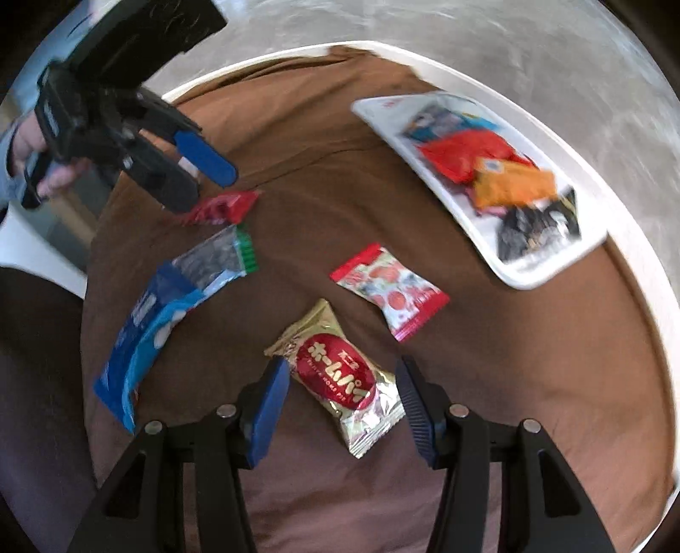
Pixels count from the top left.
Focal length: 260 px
What's the distance between pixel (288, 431) and pixel (550, 298)? Measure in centimetres. A rough figure will do. Format: JSON
Answer: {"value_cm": 21}
How far apart, point to point, are pixel (245, 296) and pixel (386, 253)? Measure in centimetres. A rough figure will do. Format: JSON
Answer: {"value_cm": 10}
Based on this photo, what's the distance between pixel (257, 411) and pixel (222, 246)? Measure in centimetres. A rough figure will do. Format: JSON
Answer: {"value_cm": 15}
What is the depth value of pixel (222, 246)? Measure in centimetres. A rough figure will do. Format: JSON
Answer: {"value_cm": 18}
Which object, pixel (386, 253) or pixel (471, 106), has more distance to the camera? Format: JSON
Answer: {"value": "pixel (471, 106)"}
distance camera pixel (550, 298)
Measure in centimetres. A rough figure will do. Format: JSON
Answer: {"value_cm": 16}
